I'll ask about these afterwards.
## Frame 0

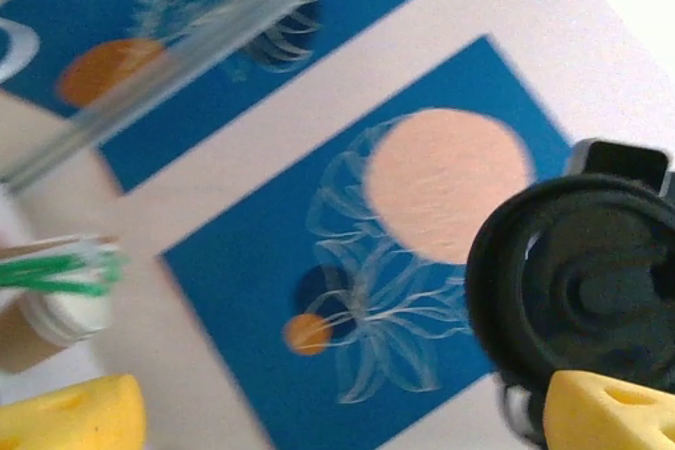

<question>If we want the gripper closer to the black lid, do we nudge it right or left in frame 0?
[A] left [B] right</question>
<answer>B</answer>
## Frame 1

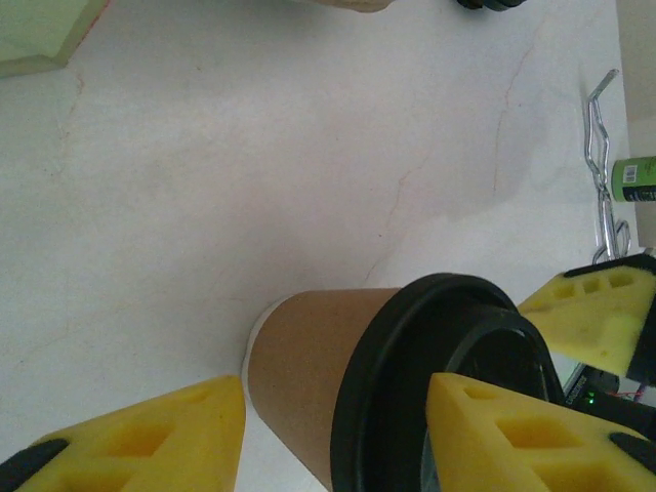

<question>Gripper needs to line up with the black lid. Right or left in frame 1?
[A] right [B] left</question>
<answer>A</answer>
